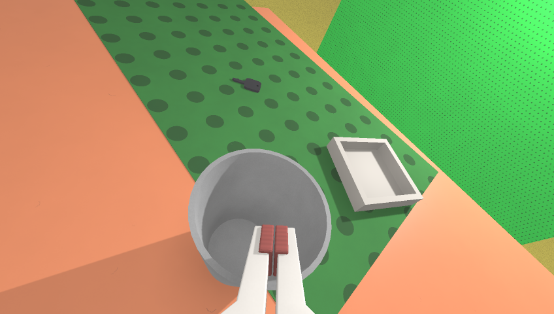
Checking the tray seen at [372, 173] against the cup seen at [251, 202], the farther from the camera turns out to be the tray.
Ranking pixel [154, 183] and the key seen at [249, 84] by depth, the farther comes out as the key seen at [249, 84].
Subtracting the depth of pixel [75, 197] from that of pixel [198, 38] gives 191 mm.
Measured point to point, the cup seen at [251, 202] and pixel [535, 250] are 2677 mm apart.
